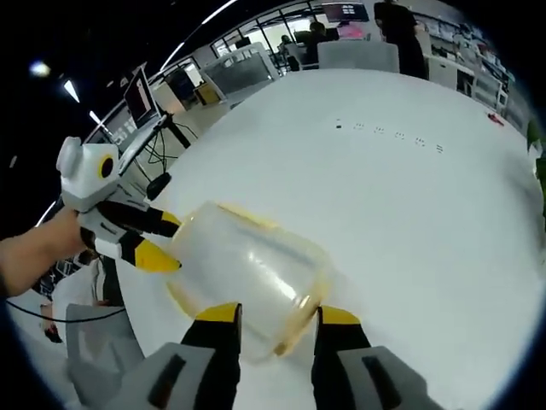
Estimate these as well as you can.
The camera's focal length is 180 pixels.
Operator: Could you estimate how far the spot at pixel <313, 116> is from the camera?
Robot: The camera is 36.0 centimetres from the spot at pixel <313, 116>.
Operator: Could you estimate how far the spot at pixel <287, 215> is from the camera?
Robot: The camera is 24.4 centimetres from the spot at pixel <287, 215>.
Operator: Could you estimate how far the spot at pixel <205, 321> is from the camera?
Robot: The camera is 7.4 centimetres from the spot at pixel <205, 321>.
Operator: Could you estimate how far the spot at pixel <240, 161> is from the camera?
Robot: The camera is 36.2 centimetres from the spot at pixel <240, 161>.
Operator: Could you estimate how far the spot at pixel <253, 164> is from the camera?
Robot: The camera is 33.6 centimetres from the spot at pixel <253, 164>.
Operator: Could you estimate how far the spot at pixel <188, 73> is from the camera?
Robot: The camera is 336.8 centimetres from the spot at pixel <188, 73>.
